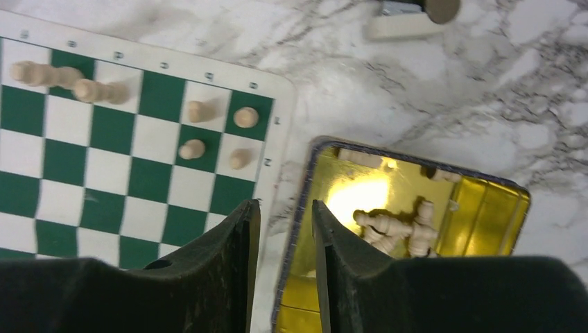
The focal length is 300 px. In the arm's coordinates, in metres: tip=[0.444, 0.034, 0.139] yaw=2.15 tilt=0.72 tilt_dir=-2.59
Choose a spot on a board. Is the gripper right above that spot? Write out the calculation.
Board: pixel (107, 200)
Where the gripper would land: (287, 168)
Gap right in the image ≈ -0.162 m
Gap up in the image ≈ -0.028 m
Image right, in the arm's axes = (cos(yaw), sin(yaw)) = (cos(2.15), sin(2.15)) = (-0.547, 0.837)
Image up, in the arm's axes = (-sin(yaw), cos(yaw)) = (-0.837, -0.547)
Move = gap right * image right + gap up * image up = -0.162 * (-0.547, 0.837) + (-0.028) * (-0.837, -0.547) = (0.112, -0.120) m
Goal = tip + move = (0.444, 0.034) + (0.112, -0.120) = (0.556, -0.086) m
Distance to move = sqrt(0.112^2 + (-0.120)^2) = 0.164 m
Lined up (within 0.02 m)? 0.164 >= 0.02, so no
